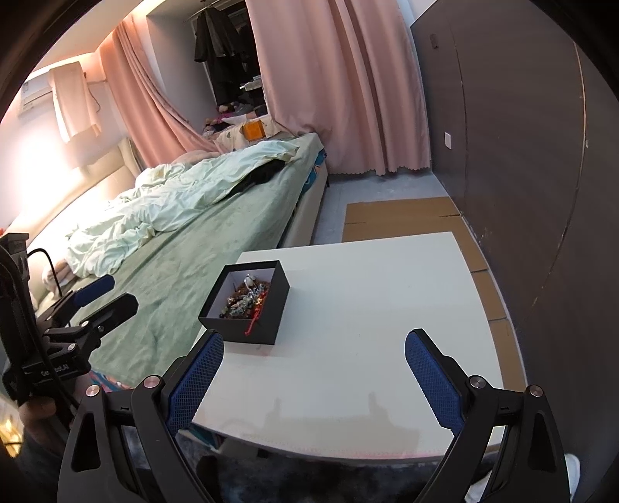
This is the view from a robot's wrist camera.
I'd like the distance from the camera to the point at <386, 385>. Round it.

23 centimetres.

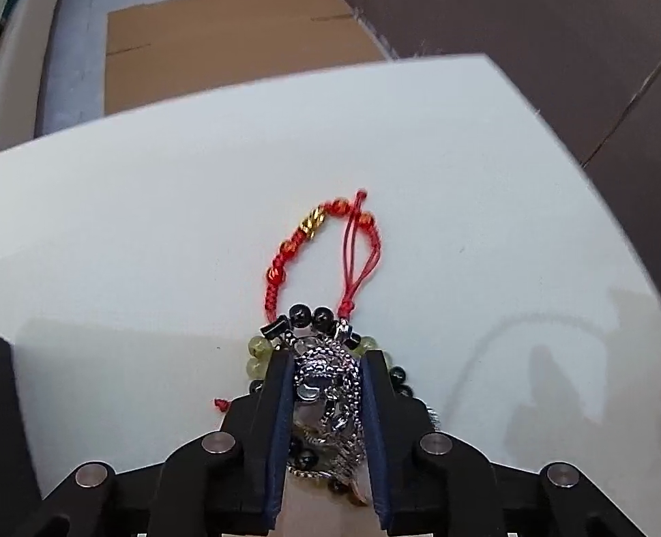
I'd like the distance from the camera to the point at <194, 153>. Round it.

18 centimetres.

